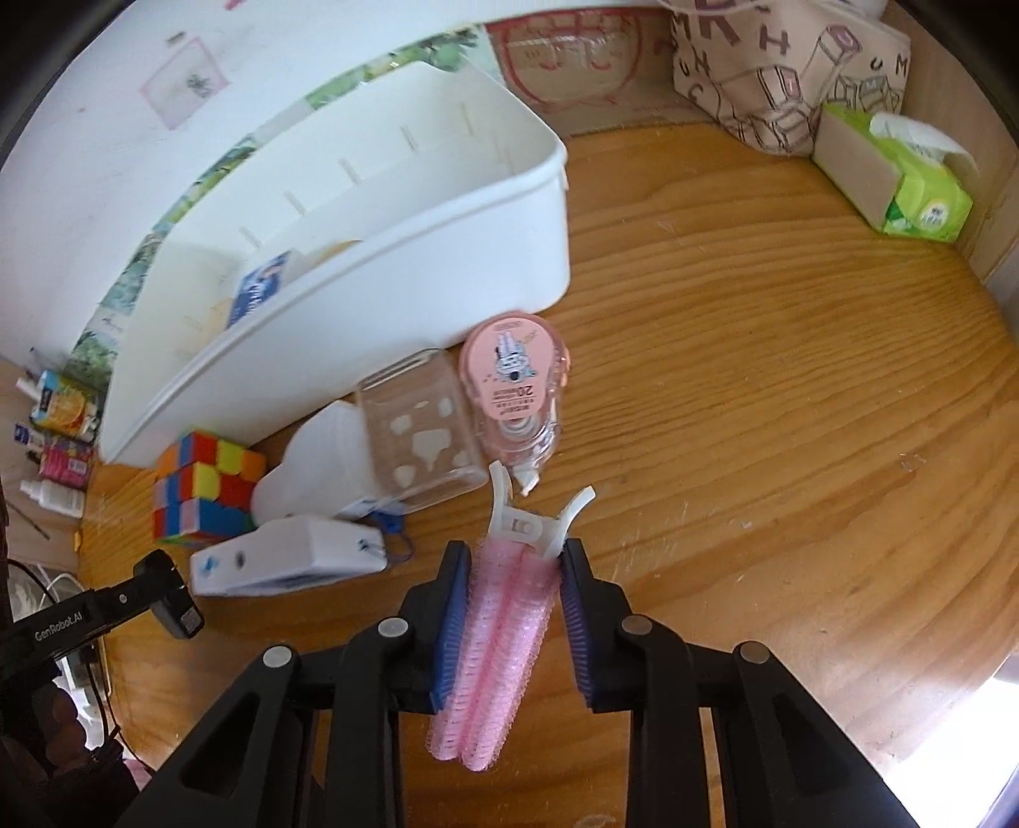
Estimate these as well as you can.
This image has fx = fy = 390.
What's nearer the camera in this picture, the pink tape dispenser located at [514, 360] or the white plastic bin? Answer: the pink tape dispenser
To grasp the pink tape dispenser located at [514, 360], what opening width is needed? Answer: ~1.4 inches
